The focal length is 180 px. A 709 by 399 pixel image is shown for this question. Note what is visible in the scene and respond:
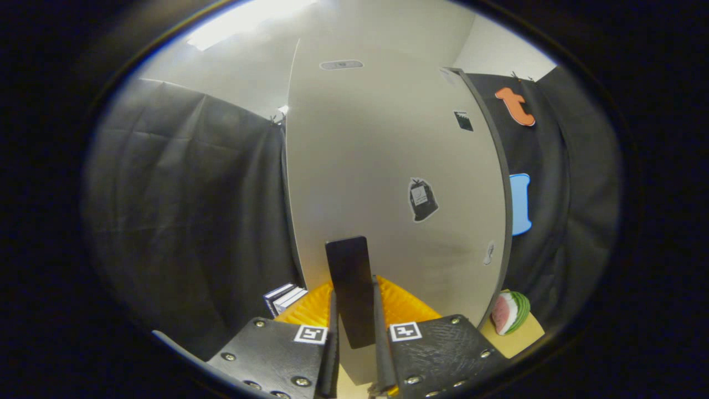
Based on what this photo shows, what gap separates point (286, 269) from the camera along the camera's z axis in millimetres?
828

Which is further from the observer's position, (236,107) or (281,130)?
(281,130)

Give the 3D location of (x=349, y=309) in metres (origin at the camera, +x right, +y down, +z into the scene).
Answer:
(-0.008, 0.091, 0.120)

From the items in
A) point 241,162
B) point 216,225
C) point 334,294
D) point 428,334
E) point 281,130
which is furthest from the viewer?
point 281,130

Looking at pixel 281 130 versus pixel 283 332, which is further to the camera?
pixel 281 130

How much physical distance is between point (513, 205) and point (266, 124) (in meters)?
1.405

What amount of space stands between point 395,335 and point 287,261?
915 millimetres

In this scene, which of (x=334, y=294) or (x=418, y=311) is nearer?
(x=418, y=311)

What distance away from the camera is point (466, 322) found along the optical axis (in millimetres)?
60

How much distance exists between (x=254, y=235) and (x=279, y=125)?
77.9 cm

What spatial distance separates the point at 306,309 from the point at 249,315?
2.659 ft

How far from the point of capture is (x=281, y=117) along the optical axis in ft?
3.391

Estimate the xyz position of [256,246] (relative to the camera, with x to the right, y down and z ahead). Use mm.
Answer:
(-467, 205, 709)

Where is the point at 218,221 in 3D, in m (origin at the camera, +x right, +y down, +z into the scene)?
(-0.565, 0.067, 0.566)

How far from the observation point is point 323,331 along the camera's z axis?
0.065 meters

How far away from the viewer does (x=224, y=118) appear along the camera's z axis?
57.6 cm

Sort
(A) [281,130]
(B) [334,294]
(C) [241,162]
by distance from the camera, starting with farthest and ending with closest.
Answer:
(A) [281,130], (C) [241,162], (B) [334,294]

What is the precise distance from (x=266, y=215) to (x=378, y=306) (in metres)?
0.838

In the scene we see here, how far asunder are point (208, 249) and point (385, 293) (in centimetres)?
72.4

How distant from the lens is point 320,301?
10.3 centimetres

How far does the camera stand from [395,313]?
8.7 cm

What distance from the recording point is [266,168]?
834mm

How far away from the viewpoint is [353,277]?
123 mm
